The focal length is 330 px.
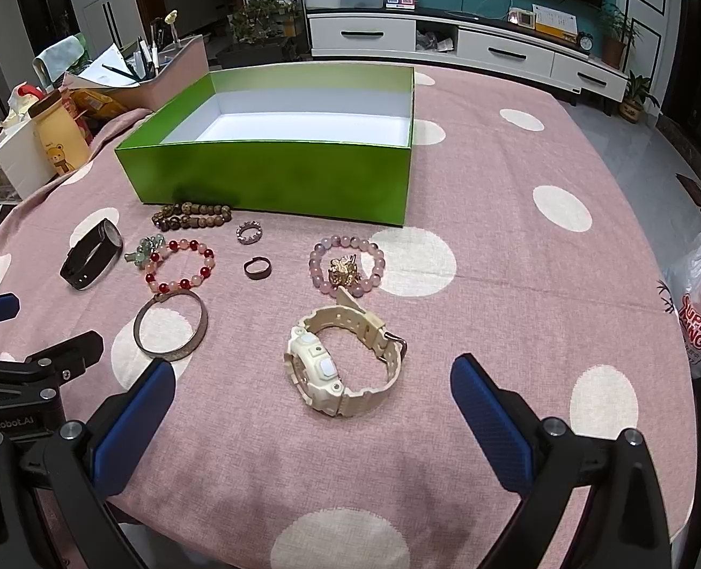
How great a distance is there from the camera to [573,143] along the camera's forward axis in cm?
36.8

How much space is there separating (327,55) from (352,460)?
201.3 centimetres

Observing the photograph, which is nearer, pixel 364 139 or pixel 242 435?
pixel 242 435

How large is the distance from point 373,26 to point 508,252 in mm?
1790

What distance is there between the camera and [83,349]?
0.128m

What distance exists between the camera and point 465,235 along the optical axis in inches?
10.31

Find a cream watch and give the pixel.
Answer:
[344, 361]

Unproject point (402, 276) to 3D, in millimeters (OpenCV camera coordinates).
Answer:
(38, -6, 239)

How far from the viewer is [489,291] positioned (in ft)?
0.751

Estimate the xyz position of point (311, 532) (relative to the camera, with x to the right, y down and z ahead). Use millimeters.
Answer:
(-16, 134, 139)

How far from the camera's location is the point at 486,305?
0.729 feet

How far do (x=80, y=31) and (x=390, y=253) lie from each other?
11.577 ft

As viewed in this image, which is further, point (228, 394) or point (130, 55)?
point (130, 55)

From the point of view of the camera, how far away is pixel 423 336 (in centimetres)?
21.0

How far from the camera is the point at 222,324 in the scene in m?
0.216

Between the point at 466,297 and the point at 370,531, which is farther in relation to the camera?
the point at 466,297

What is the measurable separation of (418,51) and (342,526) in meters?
2.006

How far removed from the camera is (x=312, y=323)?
0.197 meters
